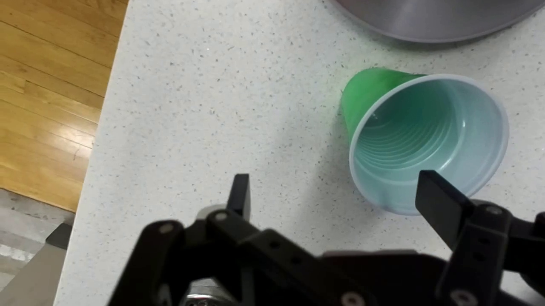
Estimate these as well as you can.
> Distance from camera: which is greater, the surface at (117,125) or the green cup seen at (408,140)?
The surface at (117,125).
> Checking: how far is the surface at (242,29) from my camera right now?
Around 26.2 cm.
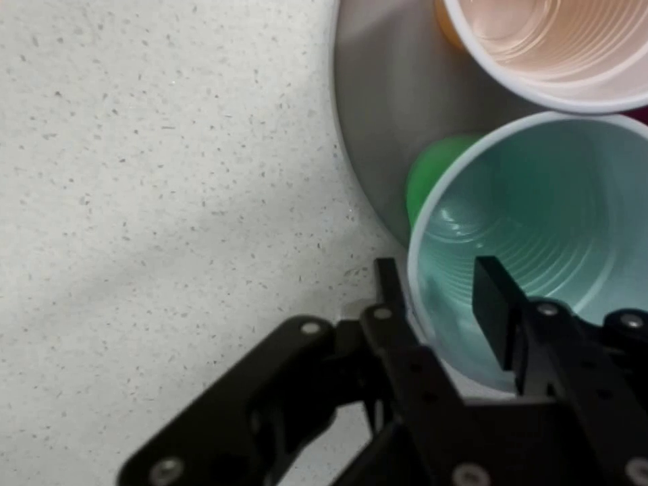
> Distance from camera: which is greater, the surface at (154,443) or the surface at (109,399)?
The surface at (109,399).
> Checking: how far is the surface at (490,335) from my camera right now?
Around 15.2 cm.
